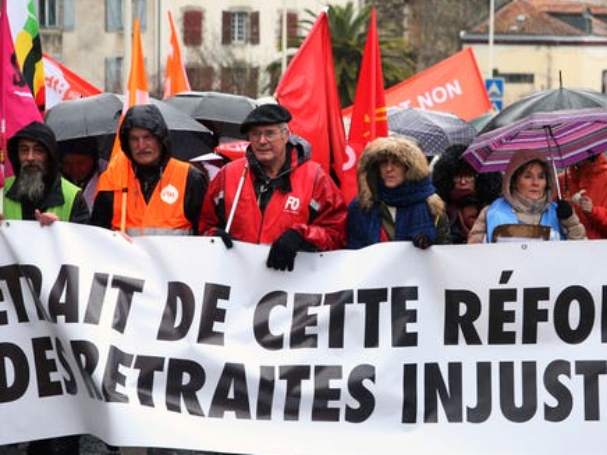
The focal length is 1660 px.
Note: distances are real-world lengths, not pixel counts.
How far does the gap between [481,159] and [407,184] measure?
987mm

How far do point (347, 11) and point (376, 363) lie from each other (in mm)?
51365

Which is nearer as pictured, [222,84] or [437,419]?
[437,419]

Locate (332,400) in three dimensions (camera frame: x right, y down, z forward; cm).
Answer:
(14, 83, 800)

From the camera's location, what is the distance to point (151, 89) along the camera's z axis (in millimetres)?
60511

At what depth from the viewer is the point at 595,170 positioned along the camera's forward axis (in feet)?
35.7

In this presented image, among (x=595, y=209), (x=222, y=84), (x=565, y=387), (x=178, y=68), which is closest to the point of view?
(x=565, y=387)

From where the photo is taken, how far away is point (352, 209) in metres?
8.39

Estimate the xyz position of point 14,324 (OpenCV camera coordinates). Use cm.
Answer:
(-143, 48, 826)

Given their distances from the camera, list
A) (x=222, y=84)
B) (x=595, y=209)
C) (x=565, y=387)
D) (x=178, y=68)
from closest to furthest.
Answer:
(x=565, y=387), (x=595, y=209), (x=178, y=68), (x=222, y=84)

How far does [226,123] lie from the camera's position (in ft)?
43.4

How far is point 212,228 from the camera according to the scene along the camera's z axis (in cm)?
846

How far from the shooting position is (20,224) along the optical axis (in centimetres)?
824

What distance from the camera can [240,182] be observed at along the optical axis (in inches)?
330

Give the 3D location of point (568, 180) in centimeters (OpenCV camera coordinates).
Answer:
(174, -31, 1087)

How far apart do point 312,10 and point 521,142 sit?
6647 centimetres

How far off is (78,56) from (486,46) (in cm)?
2263

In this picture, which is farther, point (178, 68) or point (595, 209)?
point (178, 68)

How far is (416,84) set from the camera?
16071 millimetres

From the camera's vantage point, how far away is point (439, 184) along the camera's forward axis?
9.86 meters

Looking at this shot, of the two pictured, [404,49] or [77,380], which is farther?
[404,49]

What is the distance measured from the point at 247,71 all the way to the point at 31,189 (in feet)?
201

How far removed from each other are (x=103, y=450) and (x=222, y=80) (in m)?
57.4
